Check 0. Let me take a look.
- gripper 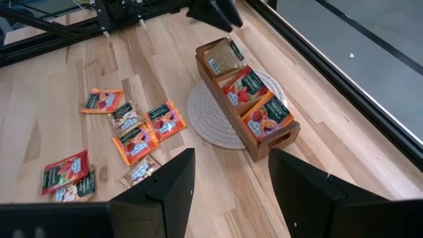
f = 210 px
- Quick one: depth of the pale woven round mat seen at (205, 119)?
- 41.2 centimetres
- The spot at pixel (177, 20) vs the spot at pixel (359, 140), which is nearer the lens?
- the spot at pixel (359, 140)
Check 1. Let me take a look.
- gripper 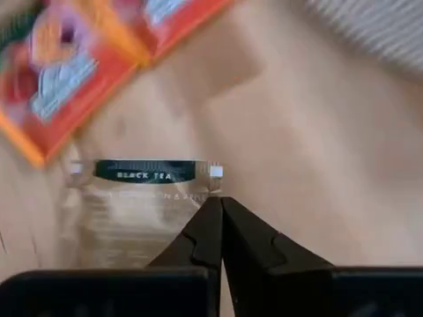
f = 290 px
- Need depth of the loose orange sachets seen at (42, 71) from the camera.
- 12.5 centimetres
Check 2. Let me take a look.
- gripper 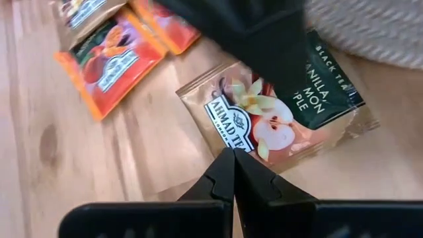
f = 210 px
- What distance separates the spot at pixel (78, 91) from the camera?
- 15.4 centimetres
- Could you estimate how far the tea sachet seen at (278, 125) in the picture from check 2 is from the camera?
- 11.1 centimetres
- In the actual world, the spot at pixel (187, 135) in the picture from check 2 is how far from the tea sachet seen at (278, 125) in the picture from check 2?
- 5.1 centimetres
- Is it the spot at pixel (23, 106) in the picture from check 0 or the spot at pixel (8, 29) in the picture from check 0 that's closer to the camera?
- the spot at pixel (23, 106) in the picture from check 0
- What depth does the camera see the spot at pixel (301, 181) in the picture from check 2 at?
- 10.3 centimetres
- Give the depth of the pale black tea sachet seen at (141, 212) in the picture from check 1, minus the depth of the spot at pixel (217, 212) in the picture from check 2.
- 8.5 centimetres
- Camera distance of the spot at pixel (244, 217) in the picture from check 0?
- 31.6 centimetres
